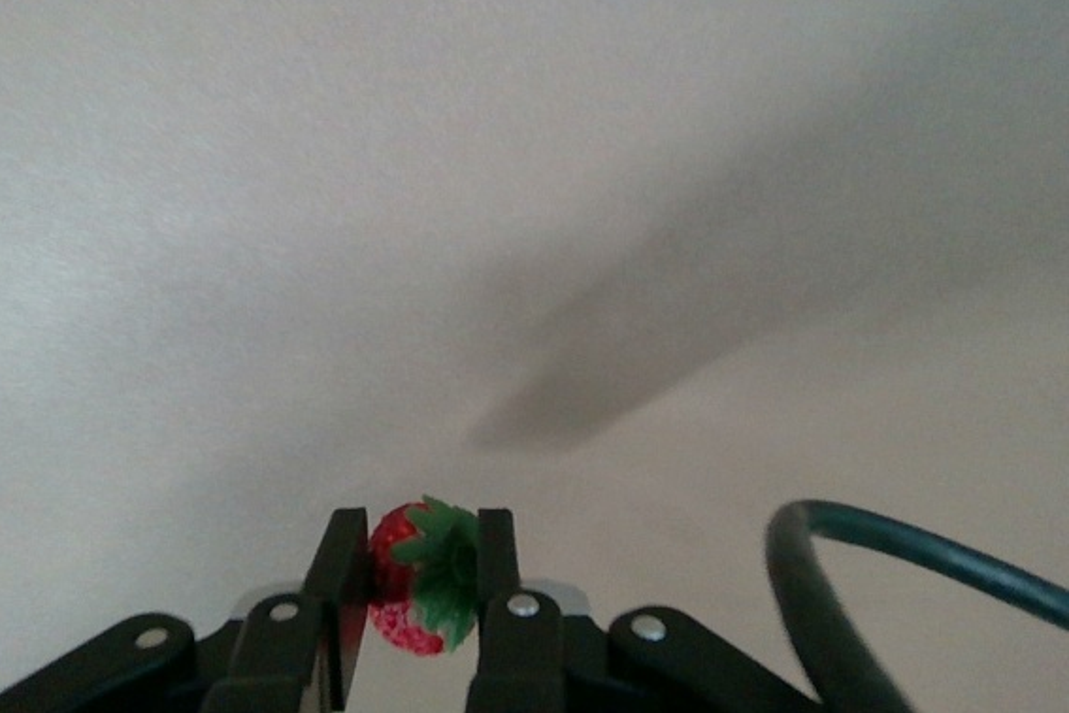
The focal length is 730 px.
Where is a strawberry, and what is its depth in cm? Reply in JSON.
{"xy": [425, 540], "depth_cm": 15.6}
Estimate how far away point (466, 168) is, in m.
0.204
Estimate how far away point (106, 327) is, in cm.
22.3
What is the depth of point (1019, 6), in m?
0.184
